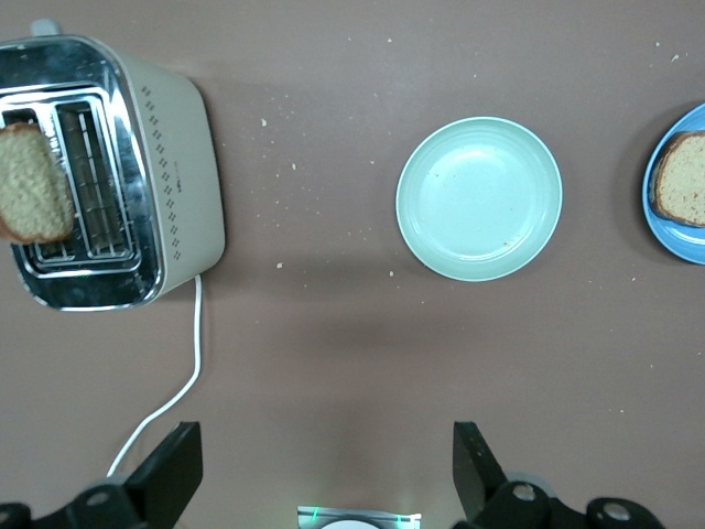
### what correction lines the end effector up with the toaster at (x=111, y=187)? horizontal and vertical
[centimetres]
left: 21.3 cm, then up: 11.6 cm

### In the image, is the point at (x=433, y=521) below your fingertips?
yes

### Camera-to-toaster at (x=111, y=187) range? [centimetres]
38.7 cm

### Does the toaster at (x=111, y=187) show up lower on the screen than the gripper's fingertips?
no

